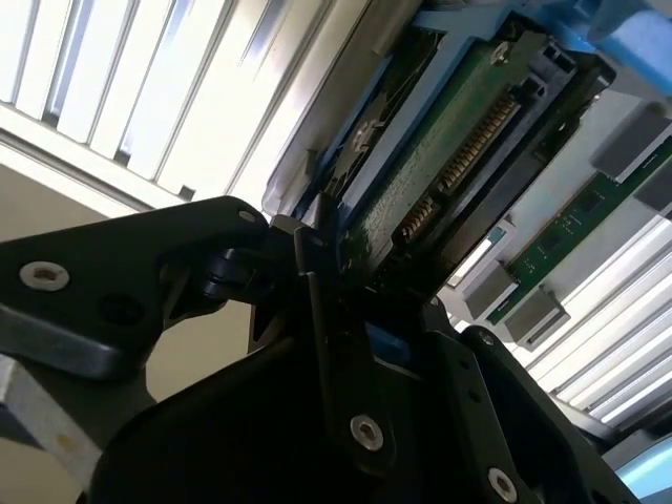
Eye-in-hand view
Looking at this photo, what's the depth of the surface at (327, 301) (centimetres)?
About 9.5cm.
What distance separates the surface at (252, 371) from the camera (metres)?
About 0.078m.
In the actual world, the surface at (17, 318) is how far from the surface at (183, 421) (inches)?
About 1.1in.
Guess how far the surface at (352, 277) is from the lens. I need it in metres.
About 0.121m.
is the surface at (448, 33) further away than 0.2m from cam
No.
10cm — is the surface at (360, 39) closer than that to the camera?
No.
